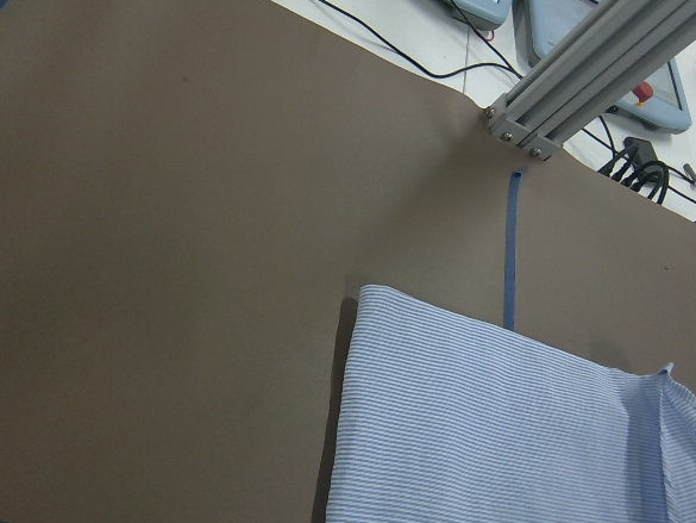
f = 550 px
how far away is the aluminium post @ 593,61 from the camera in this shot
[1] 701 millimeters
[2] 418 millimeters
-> [2] 418 millimeters
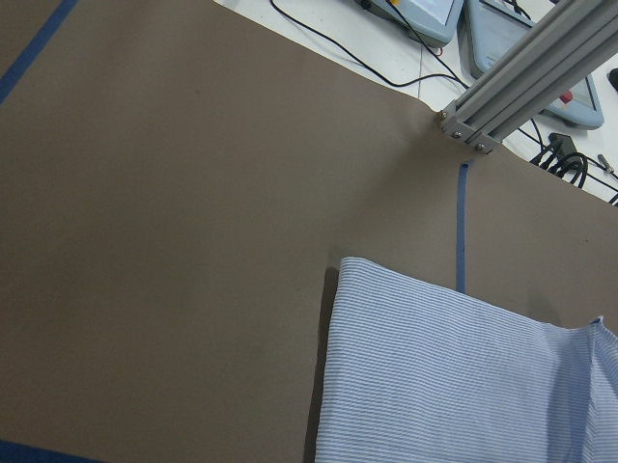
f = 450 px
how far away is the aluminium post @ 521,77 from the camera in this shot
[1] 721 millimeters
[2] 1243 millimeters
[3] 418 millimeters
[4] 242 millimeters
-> [3] 418 millimeters
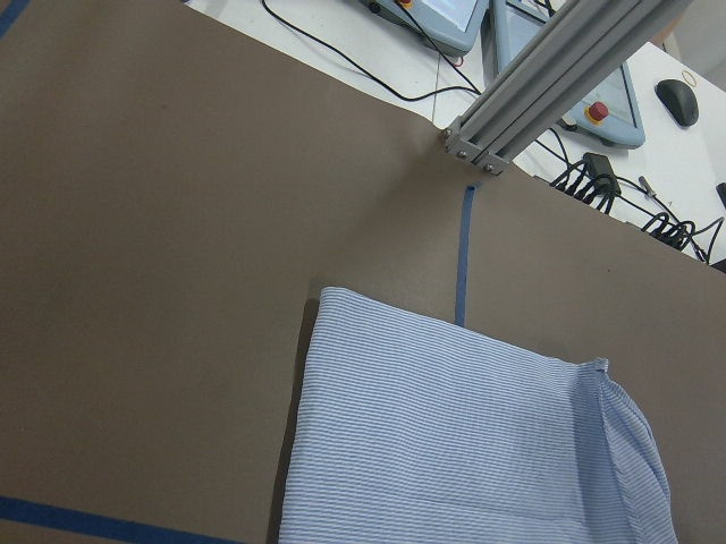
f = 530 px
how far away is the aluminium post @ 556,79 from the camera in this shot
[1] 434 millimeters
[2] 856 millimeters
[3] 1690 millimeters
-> [1] 434 millimeters
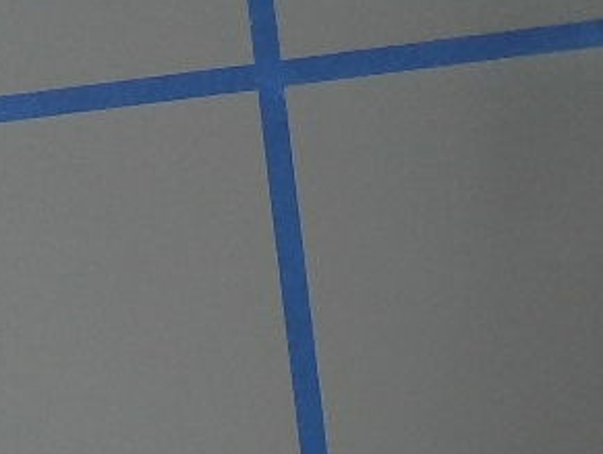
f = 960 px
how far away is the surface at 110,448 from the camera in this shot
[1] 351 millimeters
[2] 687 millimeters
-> [1] 351 millimeters
